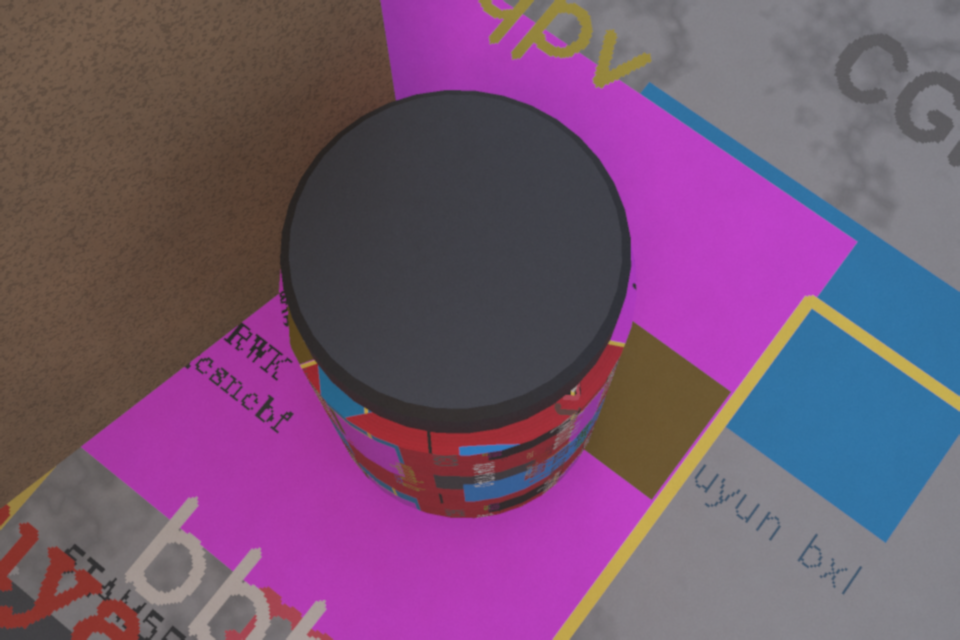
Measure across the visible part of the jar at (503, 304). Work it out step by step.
True size ≈ 7.1 cm
Endpoints: (281, 304), (634, 304)
Size in the image = 634 − 281 = 353 px
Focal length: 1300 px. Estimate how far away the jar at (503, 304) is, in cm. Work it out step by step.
Depth = focal length × true size ÷ size in the image = 1300 × 7.1 ÷ 353 = 26.1 cm
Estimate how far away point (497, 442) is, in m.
0.255
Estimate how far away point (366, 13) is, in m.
0.272
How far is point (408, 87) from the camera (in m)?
0.383
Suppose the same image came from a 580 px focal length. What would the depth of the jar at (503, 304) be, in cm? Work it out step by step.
Depth = focal length × true size ÷ size in the image = 580 × 7.1 ÷ 353 = 11.7 cm
